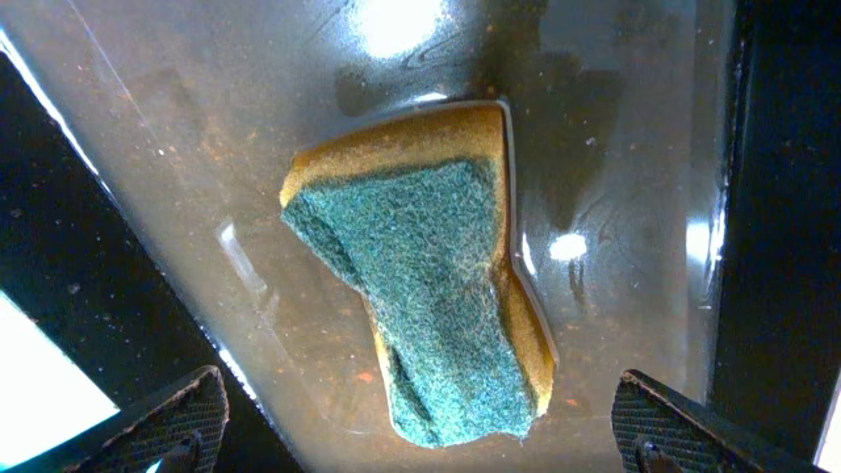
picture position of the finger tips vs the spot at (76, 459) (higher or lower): higher
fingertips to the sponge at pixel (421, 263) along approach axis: 0.015 m
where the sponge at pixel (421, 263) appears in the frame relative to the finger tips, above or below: above
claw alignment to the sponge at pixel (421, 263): right by 0.001 m / up by 0.024 m
